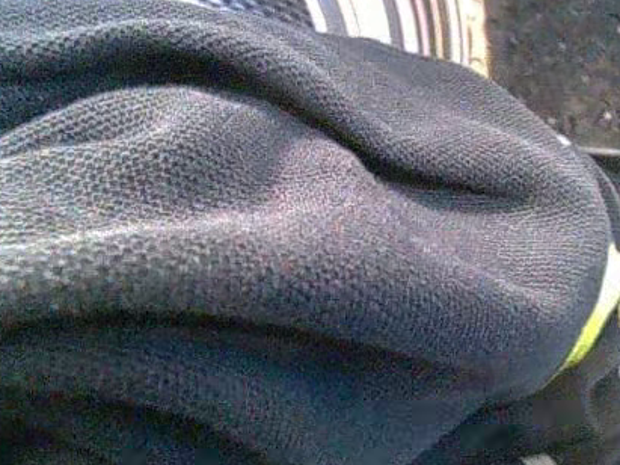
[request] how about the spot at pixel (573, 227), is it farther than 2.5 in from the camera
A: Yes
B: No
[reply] A
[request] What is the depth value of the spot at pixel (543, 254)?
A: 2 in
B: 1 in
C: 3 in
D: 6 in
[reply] C
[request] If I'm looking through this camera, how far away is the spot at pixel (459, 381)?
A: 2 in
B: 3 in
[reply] B
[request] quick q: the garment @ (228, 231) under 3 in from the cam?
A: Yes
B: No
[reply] A
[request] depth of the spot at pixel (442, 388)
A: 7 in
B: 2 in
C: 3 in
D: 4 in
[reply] C
